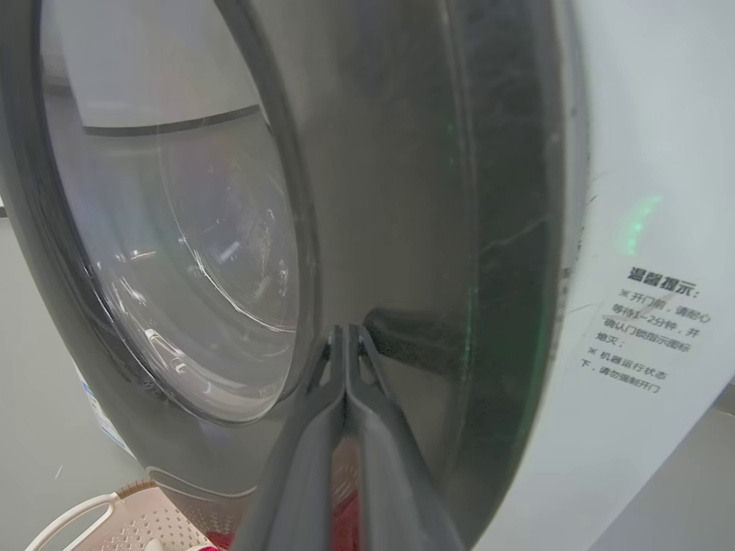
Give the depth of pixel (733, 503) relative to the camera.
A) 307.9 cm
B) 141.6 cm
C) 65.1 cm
C
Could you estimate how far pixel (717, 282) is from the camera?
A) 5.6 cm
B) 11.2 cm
B
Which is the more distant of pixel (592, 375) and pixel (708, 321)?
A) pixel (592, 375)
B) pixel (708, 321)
A
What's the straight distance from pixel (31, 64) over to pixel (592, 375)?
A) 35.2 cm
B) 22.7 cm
A
